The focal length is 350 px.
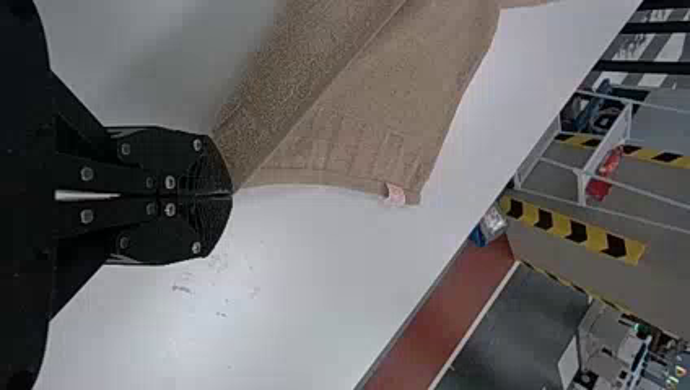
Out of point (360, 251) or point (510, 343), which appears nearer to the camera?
point (360, 251)

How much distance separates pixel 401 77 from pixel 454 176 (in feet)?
0.596

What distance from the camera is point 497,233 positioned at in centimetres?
220.2

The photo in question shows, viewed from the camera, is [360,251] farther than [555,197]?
No

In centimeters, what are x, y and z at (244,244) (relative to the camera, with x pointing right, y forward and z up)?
(-9.5, 32.0, -4.6)

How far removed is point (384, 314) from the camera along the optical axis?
0.484m

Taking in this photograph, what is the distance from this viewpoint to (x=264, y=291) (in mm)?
348

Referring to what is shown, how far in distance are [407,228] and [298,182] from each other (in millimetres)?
186

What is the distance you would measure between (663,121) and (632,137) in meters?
0.176

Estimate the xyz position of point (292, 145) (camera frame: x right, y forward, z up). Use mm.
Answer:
(-51, 313, 43)

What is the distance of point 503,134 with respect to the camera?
0.527 metres

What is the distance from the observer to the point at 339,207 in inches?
14.80

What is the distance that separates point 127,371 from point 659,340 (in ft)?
40.067

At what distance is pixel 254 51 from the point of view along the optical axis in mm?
288

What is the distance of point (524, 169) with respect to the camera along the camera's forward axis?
2.287 m

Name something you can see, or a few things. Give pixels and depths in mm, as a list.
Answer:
- towel [358,122]: 349 mm

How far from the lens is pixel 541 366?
484.4cm

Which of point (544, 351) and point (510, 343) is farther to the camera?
point (544, 351)
